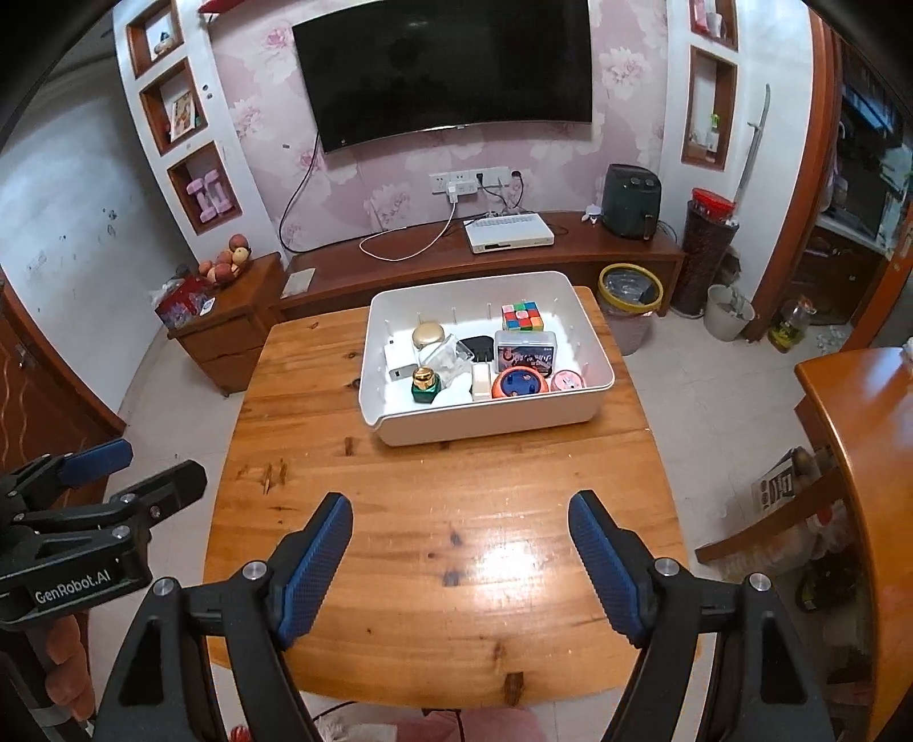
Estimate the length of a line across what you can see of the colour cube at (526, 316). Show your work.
True span ~ 5.8 cm
Opposite edges: (502, 316), (540, 316)
Apparent span = 540 - 502 = 38 px
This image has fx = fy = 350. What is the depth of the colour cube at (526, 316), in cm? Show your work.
Distance from the camera = focal length * true span / apparent span = 350 * 5.8 / 38 = 53.4 cm
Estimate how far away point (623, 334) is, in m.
1.24
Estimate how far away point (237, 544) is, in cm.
39.6
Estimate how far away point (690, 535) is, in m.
0.91
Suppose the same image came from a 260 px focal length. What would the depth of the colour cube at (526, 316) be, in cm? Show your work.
Distance from the camera = focal length * true span / apparent span = 260 * 5.8 / 38 = 39.7 cm
